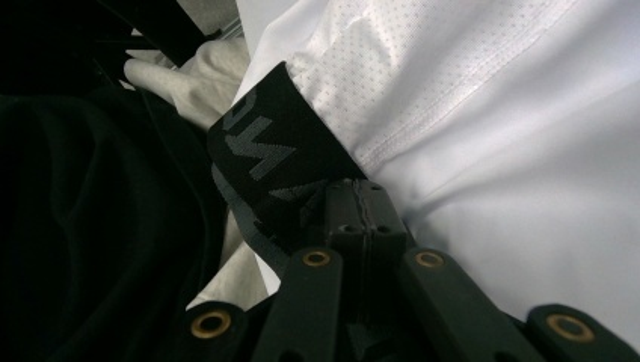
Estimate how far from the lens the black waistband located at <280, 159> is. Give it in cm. 11.0
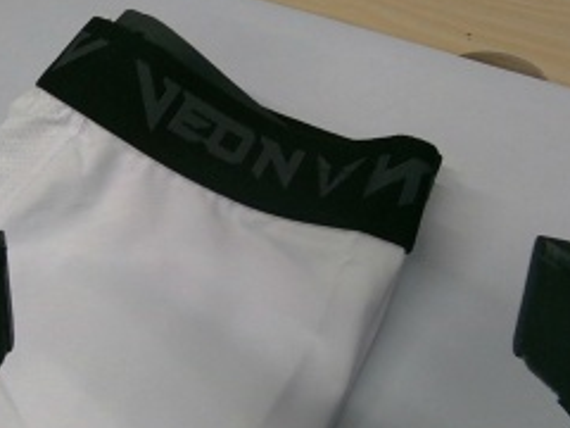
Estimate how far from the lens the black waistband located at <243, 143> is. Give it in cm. 18.3
